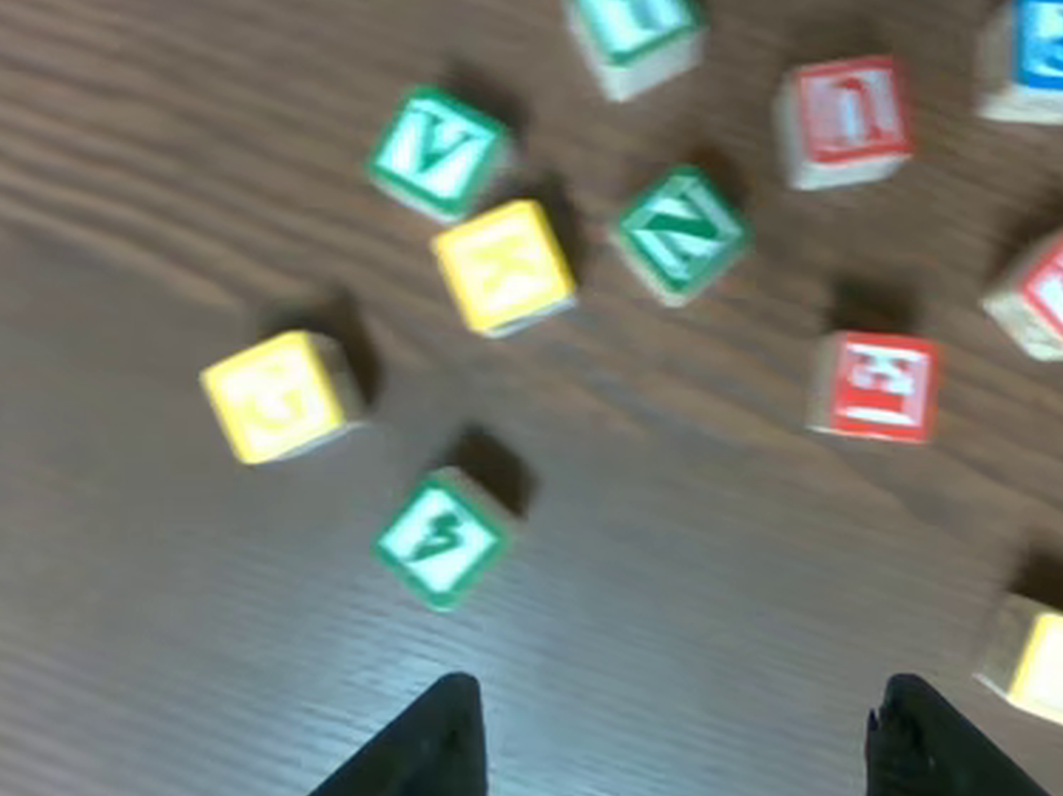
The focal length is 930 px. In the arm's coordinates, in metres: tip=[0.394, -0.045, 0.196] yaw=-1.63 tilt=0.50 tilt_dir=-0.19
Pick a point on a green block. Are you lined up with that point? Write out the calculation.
Green block: at (680, 231)
Going straight down, the gripper lands at: (621, 529)
Offset right in the image ≈ 0.015 m
Offset up in the image ≈ 0.089 m
Image right, in the arm's axes = (cos(yaw), sin(yaw)) = (cos(-1.63), sin(-1.63)) = (-0.059, -0.998)
Image up, in the arm's axes = (-sin(yaw), cos(yaw)) = (0.998, -0.059)
Move = offset right × image right + offset up × image up = 0.015 × (-0.059, -0.998) + 0.089 × (0.998, -0.059) = (0.088, -0.020) m
New position = tip + move = (0.394, -0.045) + (0.088, -0.020) = (0.482, -0.065) m
Distance to move = √(0.088² + (-0.020)²) = 0.090 m
Lined up (within 0.02 m)? 0.090 ≥ 0.02, so no
